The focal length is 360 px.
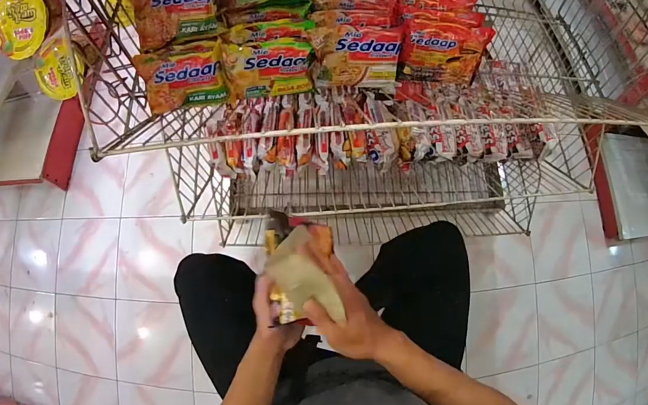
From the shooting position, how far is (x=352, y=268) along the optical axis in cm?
110.4

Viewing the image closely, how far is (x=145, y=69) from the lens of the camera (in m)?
0.446

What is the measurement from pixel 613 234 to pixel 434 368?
1.274m

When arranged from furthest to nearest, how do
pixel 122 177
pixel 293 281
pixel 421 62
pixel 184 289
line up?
pixel 122 177 → pixel 184 289 → pixel 421 62 → pixel 293 281

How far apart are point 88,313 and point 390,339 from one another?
1.122 m

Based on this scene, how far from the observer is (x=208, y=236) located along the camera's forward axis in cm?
115.4

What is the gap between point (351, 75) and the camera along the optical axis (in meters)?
0.510

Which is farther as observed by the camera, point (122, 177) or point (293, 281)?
point (122, 177)

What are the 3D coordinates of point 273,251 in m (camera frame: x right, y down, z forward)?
(-0.062, 0.061, 0.440)

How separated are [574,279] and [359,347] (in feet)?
3.798

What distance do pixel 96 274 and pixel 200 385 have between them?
0.535m

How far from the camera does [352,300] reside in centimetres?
41.5

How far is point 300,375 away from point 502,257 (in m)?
0.883

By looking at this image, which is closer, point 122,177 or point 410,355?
point 410,355

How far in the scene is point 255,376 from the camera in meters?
0.421

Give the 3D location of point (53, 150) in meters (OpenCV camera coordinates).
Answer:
(-1.044, -0.201, 1.105)

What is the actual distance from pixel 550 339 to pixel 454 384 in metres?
0.935

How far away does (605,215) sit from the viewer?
3.810 ft

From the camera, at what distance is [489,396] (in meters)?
0.385

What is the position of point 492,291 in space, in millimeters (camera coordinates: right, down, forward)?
(568, 297, 1101)

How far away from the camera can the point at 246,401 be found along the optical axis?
0.408 metres

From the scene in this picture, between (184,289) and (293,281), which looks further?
(184,289)

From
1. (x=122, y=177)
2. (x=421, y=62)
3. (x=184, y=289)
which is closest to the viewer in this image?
(x=421, y=62)
